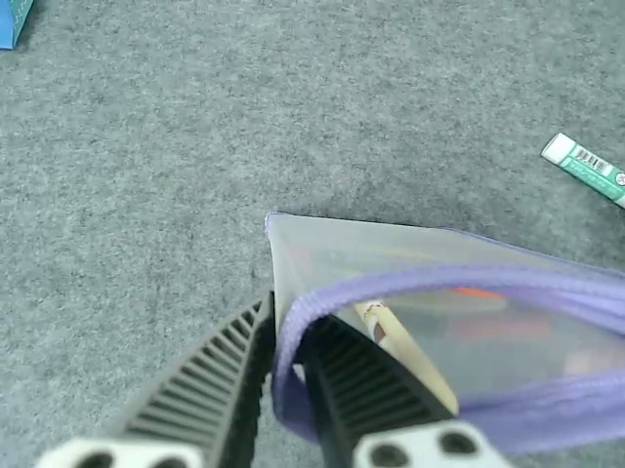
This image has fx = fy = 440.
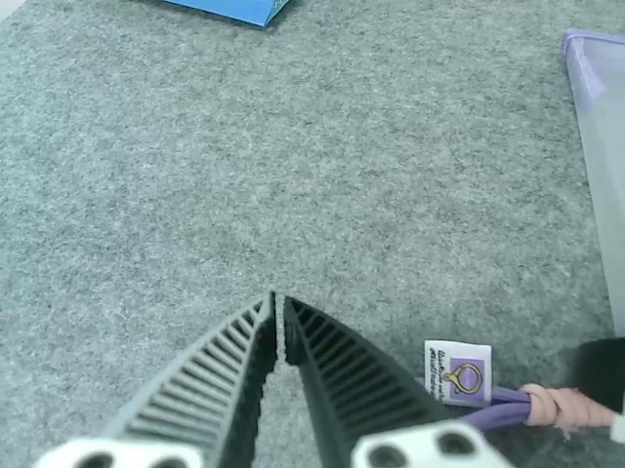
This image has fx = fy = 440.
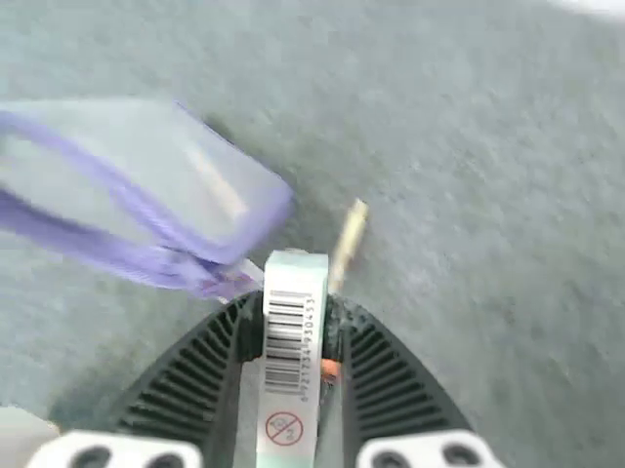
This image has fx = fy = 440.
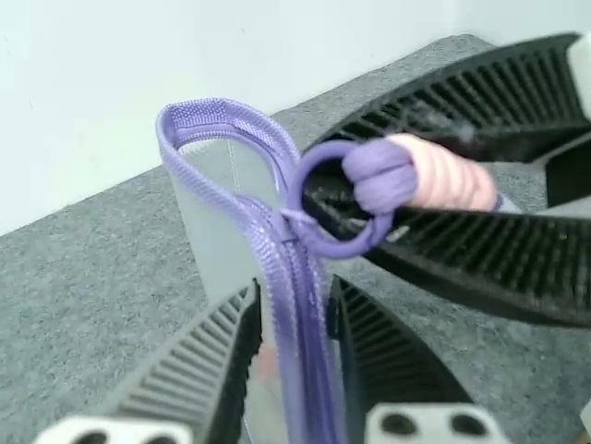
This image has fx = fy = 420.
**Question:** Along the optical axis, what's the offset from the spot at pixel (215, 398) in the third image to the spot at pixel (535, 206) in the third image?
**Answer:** 26.2 centimetres.

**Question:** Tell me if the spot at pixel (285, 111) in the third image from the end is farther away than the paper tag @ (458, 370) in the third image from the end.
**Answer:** Yep.

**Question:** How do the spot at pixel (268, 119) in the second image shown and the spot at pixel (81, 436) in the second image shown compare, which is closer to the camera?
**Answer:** The spot at pixel (81, 436) in the second image shown.

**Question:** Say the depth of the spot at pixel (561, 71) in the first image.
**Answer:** 35.9 centimetres.

